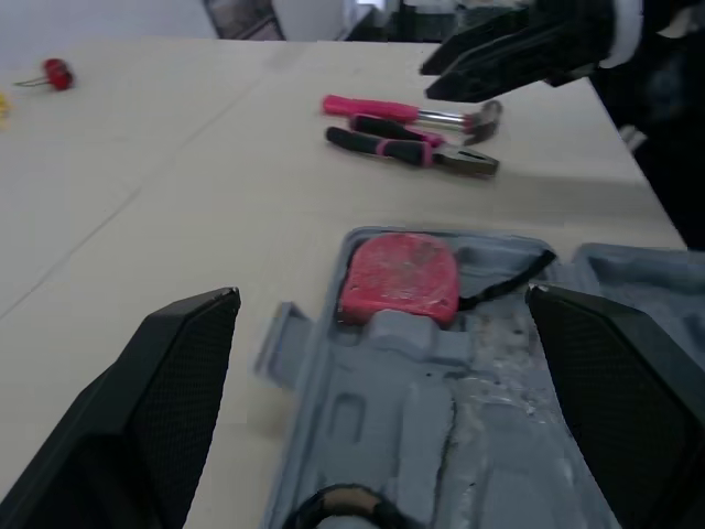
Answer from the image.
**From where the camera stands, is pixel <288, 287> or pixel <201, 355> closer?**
Pixel <201, 355>

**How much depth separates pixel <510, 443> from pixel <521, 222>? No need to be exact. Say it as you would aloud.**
Five inches

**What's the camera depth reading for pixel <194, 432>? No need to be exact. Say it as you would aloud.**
Three inches

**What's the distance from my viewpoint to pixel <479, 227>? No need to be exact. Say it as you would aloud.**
Eleven inches

